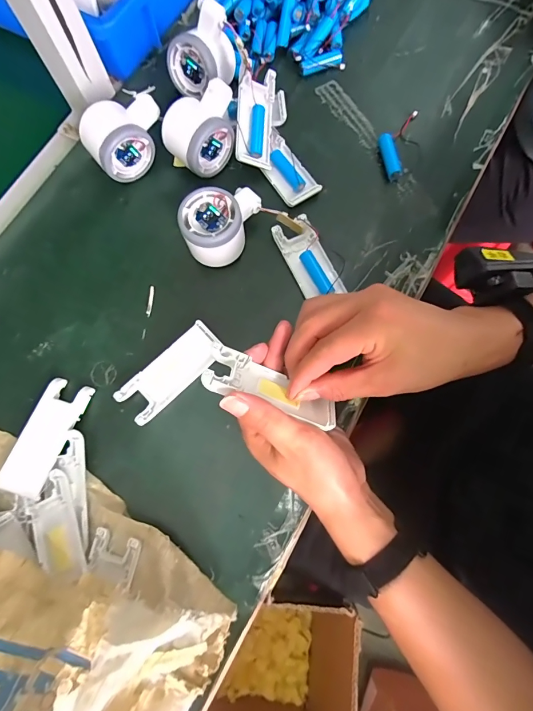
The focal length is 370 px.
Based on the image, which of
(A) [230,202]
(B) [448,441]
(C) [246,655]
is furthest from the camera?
(C) [246,655]

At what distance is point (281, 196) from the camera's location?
0.401 meters

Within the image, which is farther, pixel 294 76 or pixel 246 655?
pixel 246 655

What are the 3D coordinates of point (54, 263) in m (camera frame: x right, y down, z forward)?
(-0.220, -0.095, 0.385)

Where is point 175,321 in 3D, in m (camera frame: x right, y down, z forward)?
(-0.091, -0.034, 0.372)

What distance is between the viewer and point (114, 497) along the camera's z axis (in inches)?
13.02

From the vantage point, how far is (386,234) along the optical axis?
1.263ft

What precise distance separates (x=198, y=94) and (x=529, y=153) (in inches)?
20.77

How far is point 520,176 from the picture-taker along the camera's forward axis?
61.1 centimetres

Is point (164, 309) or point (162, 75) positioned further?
point (162, 75)

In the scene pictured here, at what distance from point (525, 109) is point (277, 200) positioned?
19.07 inches

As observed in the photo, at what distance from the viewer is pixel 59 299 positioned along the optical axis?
378 mm

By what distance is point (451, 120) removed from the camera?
1.379 feet

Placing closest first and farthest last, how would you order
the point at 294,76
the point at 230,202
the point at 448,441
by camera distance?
the point at 230,202
the point at 448,441
the point at 294,76

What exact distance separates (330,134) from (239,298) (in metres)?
0.226

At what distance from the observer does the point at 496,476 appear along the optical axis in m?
0.376

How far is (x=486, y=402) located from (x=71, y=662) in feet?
1.352

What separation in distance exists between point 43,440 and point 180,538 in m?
0.148

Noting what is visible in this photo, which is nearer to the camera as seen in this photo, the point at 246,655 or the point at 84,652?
the point at 84,652

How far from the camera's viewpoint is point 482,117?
419mm

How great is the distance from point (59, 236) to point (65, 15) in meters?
0.195

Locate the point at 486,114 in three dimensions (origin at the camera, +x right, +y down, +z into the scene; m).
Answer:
(0.247, -0.270, 0.419)

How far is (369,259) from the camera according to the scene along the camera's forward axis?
377 millimetres
